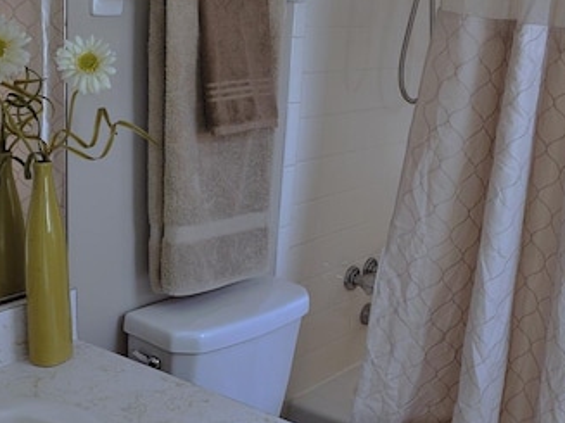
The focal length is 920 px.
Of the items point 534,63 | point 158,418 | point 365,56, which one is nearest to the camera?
point 158,418

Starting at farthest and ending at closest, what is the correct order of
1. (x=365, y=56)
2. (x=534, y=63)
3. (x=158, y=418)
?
1. (x=365, y=56)
2. (x=534, y=63)
3. (x=158, y=418)

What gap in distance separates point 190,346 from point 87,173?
382mm

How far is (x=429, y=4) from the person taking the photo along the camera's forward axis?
2.44 metres

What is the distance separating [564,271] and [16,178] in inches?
40.6

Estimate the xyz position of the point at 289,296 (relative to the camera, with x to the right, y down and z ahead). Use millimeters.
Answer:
(16, 187, 2013)

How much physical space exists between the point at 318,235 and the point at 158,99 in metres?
0.76

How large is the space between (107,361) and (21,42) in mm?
541

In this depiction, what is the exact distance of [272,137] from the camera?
1979mm

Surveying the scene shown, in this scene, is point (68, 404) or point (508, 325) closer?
point (68, 404)

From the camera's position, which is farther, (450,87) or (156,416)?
(450,87)

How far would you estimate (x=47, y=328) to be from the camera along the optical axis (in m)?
1.53

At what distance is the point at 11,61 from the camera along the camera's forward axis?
144cm

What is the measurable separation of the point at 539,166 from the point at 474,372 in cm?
46

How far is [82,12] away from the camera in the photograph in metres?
1.61

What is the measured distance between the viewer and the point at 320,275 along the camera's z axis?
7.90ft

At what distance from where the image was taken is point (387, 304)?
2.06 meters

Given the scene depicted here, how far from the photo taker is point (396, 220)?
201 centimetres

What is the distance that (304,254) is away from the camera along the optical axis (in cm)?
234

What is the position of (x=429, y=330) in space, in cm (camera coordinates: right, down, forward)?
(33, 27, 205)

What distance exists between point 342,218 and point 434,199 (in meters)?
0.53

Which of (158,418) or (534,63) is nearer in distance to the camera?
(158,418)

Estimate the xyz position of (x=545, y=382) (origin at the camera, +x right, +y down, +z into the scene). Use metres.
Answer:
(0.54, 0.35, 1.85)
